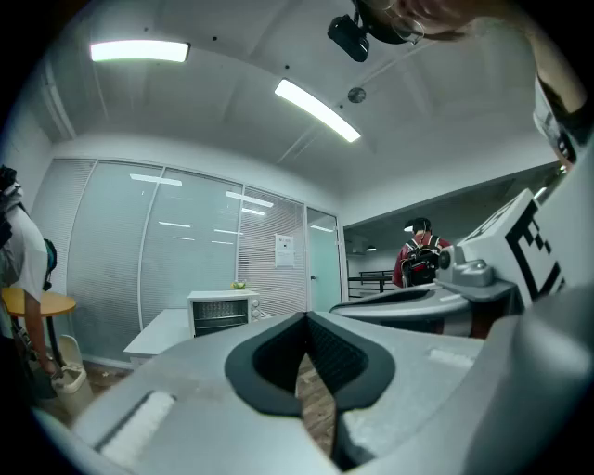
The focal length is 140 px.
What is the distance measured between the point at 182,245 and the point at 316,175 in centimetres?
265.6

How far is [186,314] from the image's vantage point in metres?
1.000

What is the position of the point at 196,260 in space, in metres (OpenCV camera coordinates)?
(-1.175, 0.235, 1.349)

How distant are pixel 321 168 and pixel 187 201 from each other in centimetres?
265.7

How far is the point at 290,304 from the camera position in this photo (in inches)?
75.47

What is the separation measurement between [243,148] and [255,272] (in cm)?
193.6

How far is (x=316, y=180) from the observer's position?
2770 millimetres

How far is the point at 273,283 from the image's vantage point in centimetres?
183.4

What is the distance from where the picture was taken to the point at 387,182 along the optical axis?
89.36 inches

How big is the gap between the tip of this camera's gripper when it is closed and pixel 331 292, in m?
2.618

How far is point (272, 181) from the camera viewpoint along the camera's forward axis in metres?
2.148

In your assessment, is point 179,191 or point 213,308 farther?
point 179,191

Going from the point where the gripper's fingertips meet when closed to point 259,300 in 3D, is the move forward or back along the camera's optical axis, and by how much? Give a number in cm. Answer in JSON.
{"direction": "forward", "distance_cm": 71.0}

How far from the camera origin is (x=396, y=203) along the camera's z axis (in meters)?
2.130

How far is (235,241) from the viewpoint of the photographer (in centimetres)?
165.5

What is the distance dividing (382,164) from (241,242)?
2.875m

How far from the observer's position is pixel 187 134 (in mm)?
1432

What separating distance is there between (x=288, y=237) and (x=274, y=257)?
1.287 ft

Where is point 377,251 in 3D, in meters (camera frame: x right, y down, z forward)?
(2.712, 0.446, 4.598)

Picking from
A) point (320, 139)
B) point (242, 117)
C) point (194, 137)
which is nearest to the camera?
point (194, 137)

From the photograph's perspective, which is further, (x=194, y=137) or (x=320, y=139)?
(x=320, y=139)

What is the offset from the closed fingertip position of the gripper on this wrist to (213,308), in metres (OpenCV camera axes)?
(-0.620, 0.434, 0.723)

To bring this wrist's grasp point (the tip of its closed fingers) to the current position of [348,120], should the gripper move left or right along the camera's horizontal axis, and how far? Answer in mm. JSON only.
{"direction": "right", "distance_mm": 559}

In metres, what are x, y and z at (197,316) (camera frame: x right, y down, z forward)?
(-0.695, 0.521, 0.740)

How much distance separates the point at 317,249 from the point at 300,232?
0.476m

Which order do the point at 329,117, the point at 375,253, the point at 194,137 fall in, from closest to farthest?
1. the point at 329,117
2. the point at 194,137
3. the point at 375,253

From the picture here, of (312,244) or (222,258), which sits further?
(312,244)
